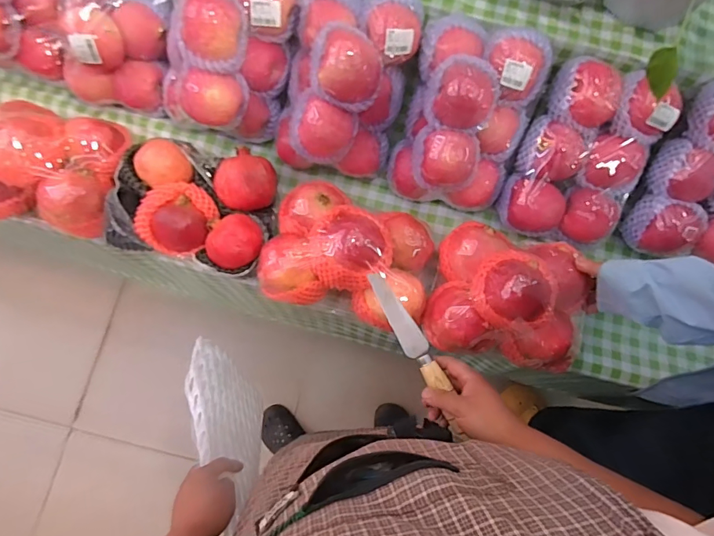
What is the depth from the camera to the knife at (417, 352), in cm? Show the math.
Edges: (373, 273), (465, 438)
Real span parallel to the image plane: about 22.4 cm
Span in pixels = sqrt((465 - 373)^2 + (438 - 273)^2) = 189 px
Focal length: about 440 px
Distance = focal length * real span / span in pixels = 440 * 22.4 / 189 = 52.1 cm
